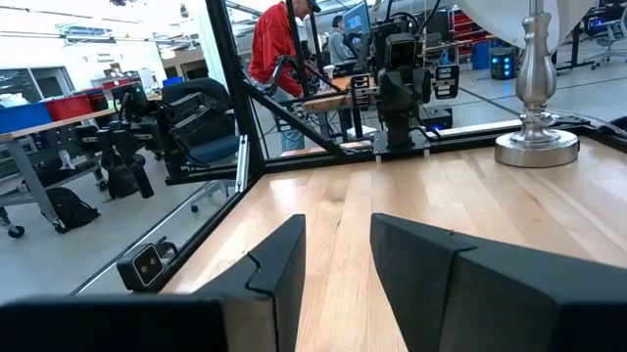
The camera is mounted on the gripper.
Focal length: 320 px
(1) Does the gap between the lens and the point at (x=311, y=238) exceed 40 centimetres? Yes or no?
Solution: yes
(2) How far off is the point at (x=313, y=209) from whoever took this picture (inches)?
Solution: I'd estimate 22.2 inches.
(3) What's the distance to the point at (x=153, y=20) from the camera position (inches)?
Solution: It's 191.5 inches away.
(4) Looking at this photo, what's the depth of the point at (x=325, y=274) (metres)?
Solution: The camera is 0.388 metres from the point at (x=325, y=274).
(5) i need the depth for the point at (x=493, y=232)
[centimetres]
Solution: The depth is 39.8 centimetres.
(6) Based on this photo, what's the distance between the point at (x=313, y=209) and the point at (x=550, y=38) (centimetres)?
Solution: About 48.5 centimetres, straight-line.
